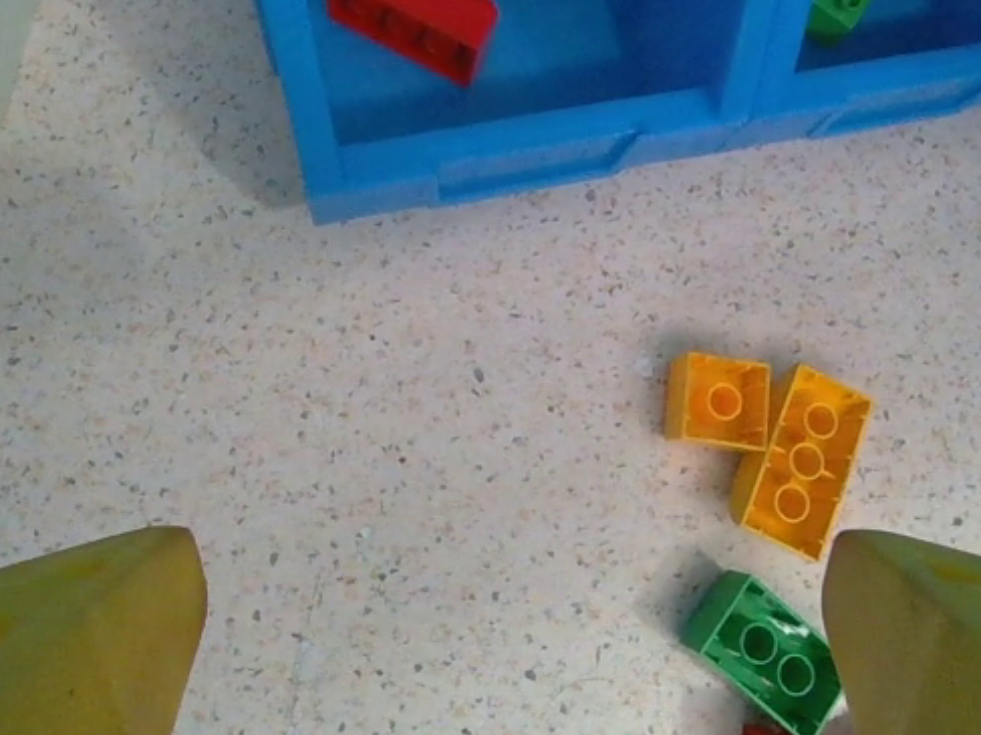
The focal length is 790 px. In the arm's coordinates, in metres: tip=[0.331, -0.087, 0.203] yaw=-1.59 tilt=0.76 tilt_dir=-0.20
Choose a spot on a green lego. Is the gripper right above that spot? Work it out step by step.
Green lego: at (744, 629)
Spot straight below the gripper: (421, 528)
Error right in the image ~ 0.109 m
Error up in the image ~ -0.031 m
Image right, in the arm's axes = (cos(yaw), sin(yaw)) = (cos(-1.59), sin(-1.59)) = (-0.019, -1.000)
Image up, in the arm's axes = (-sin(yaw), cos(yaw)) = (1.000, -0.019)
Move = error right * image right + error up * image up = 0.109 * (-0.019, -1.000) + (-0.031) * (1.000, -0.019) = (-0.033, -0.108) m
New position = tip + move = (0.331, -0.087) + (-0.033, -0.108) = (0.298, -0.195) m
Length of the move = sqrt((-0.033)**2 + (-0.108)**2) = 0.113 m
Lined up (within 0.02 m)? 0.113 >= 0.02, so no
